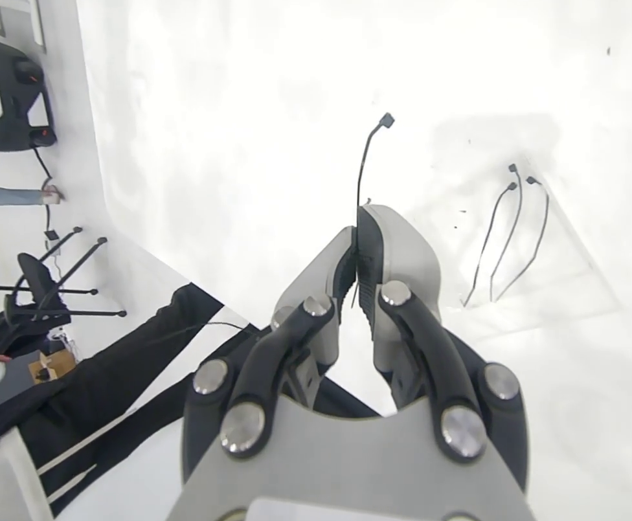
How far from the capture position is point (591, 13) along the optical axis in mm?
114

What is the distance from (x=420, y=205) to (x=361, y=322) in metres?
0.127

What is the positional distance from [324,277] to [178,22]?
1.139 feet

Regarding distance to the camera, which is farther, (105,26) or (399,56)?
(105,26)

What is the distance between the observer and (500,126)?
0.509 feet

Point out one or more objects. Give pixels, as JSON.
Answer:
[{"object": "clear flat plastic sleeve", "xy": [572, 274]}, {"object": "thin black nylon zip tie", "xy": [386, 121]}]

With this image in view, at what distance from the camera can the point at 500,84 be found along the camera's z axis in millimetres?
147

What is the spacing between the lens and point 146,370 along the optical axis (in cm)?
84.4

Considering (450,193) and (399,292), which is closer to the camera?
(399,292)

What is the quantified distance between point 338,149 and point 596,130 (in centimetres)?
16.8

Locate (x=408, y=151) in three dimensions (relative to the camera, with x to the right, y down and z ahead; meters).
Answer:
(0.068, -0.080, 0.195)

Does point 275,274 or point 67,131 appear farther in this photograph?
point 67,131

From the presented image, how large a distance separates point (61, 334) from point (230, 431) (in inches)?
168.29

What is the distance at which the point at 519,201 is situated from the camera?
16.3cm

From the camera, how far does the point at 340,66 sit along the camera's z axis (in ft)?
0.669

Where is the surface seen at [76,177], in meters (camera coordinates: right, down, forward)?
(-1.728, -0.641, 2.334)

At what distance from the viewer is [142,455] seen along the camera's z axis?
1.130 ft

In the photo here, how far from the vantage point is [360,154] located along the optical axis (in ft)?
0.719
